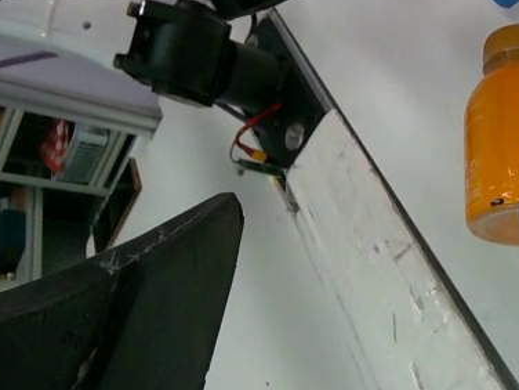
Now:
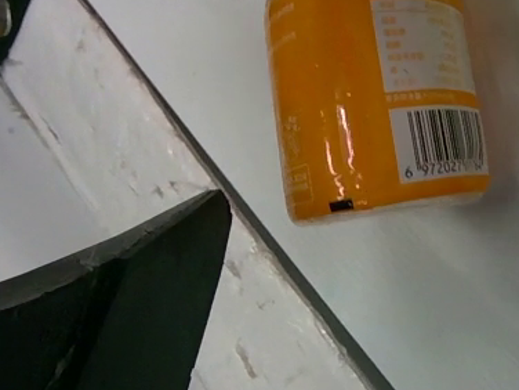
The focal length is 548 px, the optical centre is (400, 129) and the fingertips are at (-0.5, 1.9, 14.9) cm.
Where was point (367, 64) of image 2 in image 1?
[518, 129]
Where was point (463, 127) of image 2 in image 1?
out of view
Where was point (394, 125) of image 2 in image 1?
out of view
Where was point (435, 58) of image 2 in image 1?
out of view
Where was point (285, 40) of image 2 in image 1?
[474, 121]
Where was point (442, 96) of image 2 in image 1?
out of view
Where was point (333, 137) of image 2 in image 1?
[495, 167]
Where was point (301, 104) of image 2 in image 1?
[480, 152]
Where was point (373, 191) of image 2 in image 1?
[516, 194]
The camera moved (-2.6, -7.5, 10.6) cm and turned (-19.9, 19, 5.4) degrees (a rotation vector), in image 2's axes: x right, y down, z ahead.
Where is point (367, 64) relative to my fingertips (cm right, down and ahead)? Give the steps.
Same point in image 1: (518, 129)
Lens distortion: small
Corrected for the turn = (518, 129) rotated by (19.9, -19, -5.4) degrees = (324, -72)
Parallax in y = -72 - 64 = -136 px
Pixels from centre = -72 - 129 = -201 px
Depth = (focal length · move down - pixels from centre · move ahead) / parallax = (548 · (-7.5) - (-201) · 10.6) / (-136) = (-4110 - (-2130.6)) / (-136) = -1979.4 / (-136) = 14.6 cm
Right of the camera = (x - centre x) · depth / focal length = (367 - 400) · 14.6 / 548 = -0.9 cm
Down from the camera = (y - centre y) · depth / focal length = (64 - 129) · 14.6 / 548 = -1.7 cm
Offset = (right, down, depth) - fingertips = (-0.9, -1.7, 14.6) - (-0.5, 1.9, 14.9) = (-0.4, -3.6, -0.3) cm
Would closing now pinch that exact spot? no
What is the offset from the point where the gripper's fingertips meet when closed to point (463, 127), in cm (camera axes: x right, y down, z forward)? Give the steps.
Same point in image 1: out of view, so can't triangulate
Estimated depth ≈ 15.1 cm
Right of the camera = (x - centre x) · depth / focal length = (463 - 400) · 15.1 / 548 = 1.7 cm
Down from the camera = (y - centre y) · depth / focal length = (127 - 129) · 15.1 / 548 = -0.1 cm
Offset = (right, down, depth) - fingertips = (1.7, -0.1, 15.1) - (-0.5, 1.9, 14.9) = (2.2, -2.0, 0.2) cm
Would closing now pinch that exact spot? no
